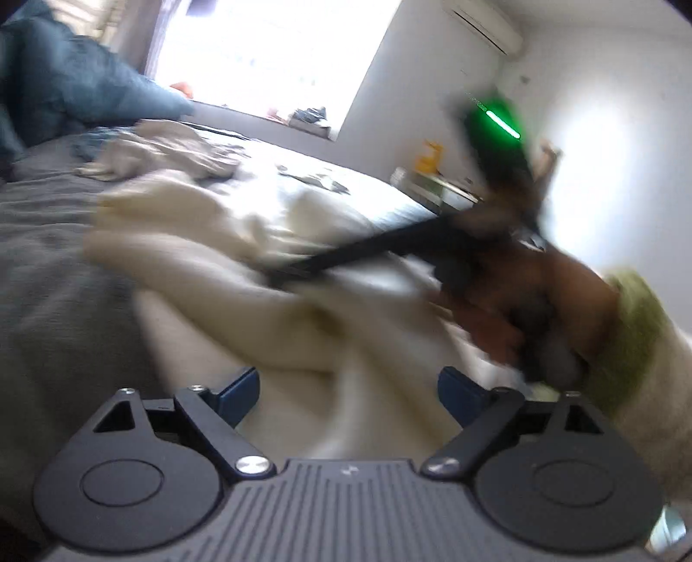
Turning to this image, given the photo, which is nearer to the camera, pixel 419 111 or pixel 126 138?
pixel 126 138

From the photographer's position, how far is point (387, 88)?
2.108 m

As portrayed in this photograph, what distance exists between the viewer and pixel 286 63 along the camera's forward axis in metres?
2.332

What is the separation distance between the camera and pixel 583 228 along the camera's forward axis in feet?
5.320

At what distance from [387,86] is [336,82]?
57.2cm

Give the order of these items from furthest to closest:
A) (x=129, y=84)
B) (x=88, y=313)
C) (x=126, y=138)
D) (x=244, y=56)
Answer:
1. (x=244, y=56)
2. (x=129, y=84)
3. (x=126, y=138)
4. (x=88, y=313)

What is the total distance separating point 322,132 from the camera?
2.257 meters

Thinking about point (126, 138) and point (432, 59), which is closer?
point (126, 138)

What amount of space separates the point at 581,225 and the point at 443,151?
132.2 centimetres

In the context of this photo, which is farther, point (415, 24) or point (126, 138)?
point (415, 24)

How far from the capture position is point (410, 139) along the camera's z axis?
7.708ft

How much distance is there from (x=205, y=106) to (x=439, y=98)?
1.829m

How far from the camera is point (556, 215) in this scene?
1804mm

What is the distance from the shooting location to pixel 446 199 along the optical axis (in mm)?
2106

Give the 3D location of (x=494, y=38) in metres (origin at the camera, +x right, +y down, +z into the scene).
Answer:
(1.273, -2.266, 1.919)

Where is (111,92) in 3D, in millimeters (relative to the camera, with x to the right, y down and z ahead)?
(-701, -596, 598)

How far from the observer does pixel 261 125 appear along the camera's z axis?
198.8 cm

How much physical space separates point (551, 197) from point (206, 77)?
2.959 meters

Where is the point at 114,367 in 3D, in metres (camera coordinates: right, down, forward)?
(-0.138, 0.042, 0.148)

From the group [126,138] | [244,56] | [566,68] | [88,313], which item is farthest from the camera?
[244,56]

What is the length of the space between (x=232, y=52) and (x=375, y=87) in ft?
4.489

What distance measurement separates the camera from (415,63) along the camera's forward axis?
2051mm

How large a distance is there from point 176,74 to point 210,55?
1.147ft
